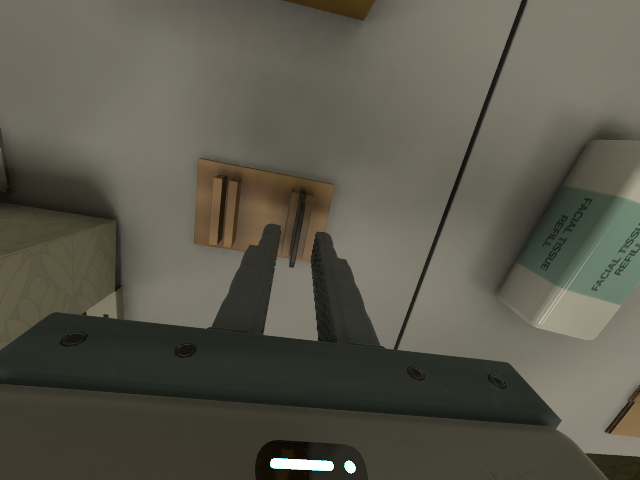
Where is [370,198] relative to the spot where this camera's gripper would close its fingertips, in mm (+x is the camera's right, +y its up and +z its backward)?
(66, 42, -56)

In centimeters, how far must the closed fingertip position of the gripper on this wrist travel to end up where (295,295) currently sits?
10.5

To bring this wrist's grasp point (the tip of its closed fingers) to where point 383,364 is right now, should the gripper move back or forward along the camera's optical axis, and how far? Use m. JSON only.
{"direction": "back", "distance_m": 0.133}

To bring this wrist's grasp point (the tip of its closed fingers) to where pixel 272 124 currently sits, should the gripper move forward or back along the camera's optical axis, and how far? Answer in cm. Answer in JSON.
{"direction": "forward", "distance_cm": 2.7}

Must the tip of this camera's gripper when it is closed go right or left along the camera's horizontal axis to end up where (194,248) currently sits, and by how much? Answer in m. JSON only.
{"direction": "left", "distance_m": 0.103}

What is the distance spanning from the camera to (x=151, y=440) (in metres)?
0.046

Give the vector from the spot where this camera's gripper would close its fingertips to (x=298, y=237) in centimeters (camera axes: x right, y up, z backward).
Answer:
(0.1, 0.4, -0.8)

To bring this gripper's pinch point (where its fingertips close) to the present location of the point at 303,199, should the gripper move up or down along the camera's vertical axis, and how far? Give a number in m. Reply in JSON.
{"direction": "up", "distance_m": 0.035}

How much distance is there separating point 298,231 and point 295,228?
0.013 metres

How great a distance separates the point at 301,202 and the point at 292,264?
1.97 inches

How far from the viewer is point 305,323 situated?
30.9 centimetres

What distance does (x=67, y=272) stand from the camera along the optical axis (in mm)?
200

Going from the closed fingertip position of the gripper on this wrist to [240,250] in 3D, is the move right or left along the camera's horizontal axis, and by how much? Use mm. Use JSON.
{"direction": "left", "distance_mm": 59}

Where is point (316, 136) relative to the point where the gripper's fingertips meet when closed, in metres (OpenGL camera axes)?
(0.015, 0.092, -0.033)

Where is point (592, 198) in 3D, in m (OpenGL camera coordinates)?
(0.235, 0.036, -0.240)

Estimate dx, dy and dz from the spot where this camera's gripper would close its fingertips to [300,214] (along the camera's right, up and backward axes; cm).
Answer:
(0.3, 2.1, -0.1)

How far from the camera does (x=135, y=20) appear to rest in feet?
0.665

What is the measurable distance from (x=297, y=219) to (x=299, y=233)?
0.038 ft

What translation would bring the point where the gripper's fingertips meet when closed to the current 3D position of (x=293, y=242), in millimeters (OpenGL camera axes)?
(-3, 0, -13)

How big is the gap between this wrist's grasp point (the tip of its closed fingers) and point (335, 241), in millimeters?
76
